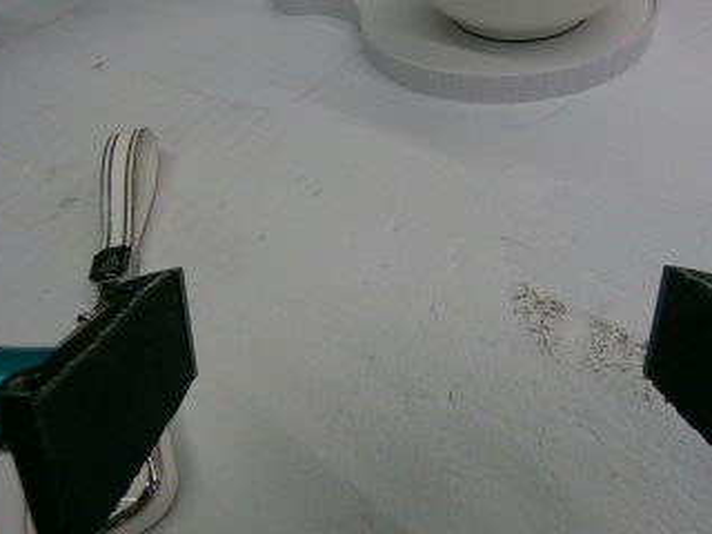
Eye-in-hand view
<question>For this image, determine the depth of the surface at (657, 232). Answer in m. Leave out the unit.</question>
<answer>0.177</answer>
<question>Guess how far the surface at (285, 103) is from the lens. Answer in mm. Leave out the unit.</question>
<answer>268</answer>
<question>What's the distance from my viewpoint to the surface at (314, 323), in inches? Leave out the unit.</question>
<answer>6.8</answer>
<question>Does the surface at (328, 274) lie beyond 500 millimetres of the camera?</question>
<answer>No.</answer>
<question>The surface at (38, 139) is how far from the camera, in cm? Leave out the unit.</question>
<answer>28.2</answer>
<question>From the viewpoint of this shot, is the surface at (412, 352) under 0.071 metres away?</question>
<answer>No.</answer>
